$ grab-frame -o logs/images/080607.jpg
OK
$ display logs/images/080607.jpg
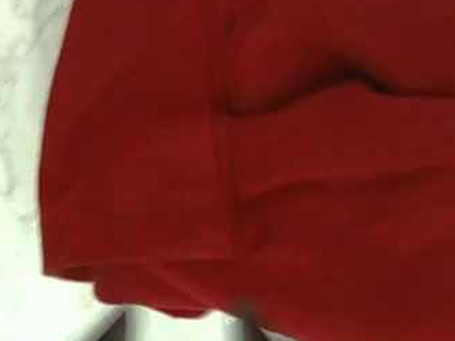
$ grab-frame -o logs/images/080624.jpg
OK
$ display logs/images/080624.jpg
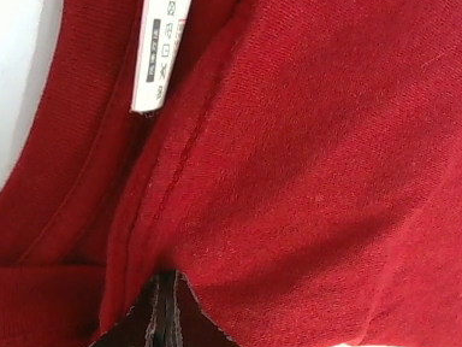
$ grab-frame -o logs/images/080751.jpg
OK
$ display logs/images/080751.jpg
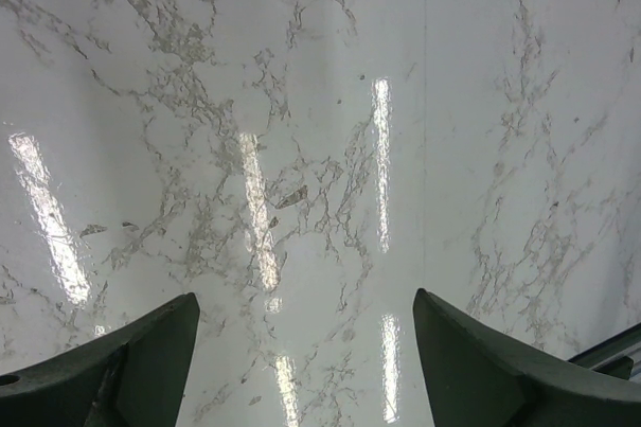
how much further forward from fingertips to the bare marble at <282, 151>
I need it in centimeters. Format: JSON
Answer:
{"value_cm": 14.1}
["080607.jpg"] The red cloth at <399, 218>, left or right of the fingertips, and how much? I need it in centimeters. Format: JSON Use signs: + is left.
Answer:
{"left_cm": -8.8}
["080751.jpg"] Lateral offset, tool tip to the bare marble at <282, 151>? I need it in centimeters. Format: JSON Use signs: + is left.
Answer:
{"left_cm": 1.5}
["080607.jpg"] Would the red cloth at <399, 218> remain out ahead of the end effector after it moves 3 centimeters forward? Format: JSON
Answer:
{"value": true}
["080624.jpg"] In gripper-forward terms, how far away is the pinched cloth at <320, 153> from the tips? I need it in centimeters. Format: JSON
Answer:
{"value_cm": 2.6}
